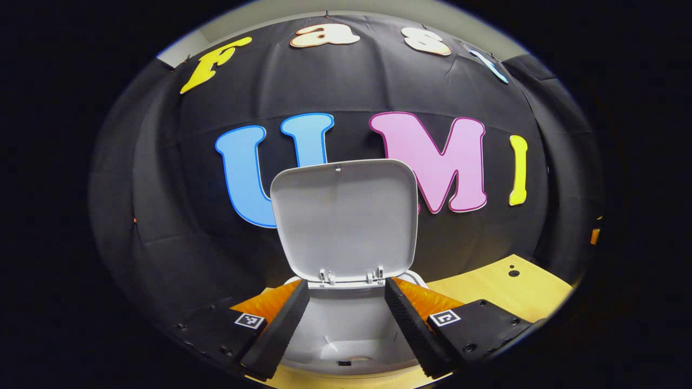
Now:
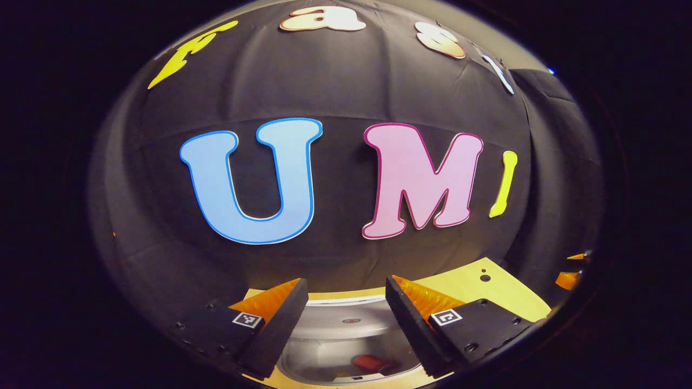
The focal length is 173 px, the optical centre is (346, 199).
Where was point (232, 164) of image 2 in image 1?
[260, 152]
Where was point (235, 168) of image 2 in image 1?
[262, 155]
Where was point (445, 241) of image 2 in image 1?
[466, 232]
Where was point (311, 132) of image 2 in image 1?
[324, 124]
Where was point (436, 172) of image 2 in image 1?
[441, 153]
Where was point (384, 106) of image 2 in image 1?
[384, 100]
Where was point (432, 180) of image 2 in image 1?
[439, 161]
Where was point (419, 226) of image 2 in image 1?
[434, 209]
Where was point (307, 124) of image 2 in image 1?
[321, 117]
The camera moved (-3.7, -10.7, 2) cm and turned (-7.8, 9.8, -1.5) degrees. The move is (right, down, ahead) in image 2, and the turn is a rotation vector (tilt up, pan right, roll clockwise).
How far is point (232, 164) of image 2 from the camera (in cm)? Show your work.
In image 1: (260, 152)
Lens distortion: too large to triangulate
Depth ≈ 30.5 cm
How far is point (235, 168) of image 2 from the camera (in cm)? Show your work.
In image 1: (262, 155)
Lens distortion: too large to triangulate
Depth ≈ 31.1 cm
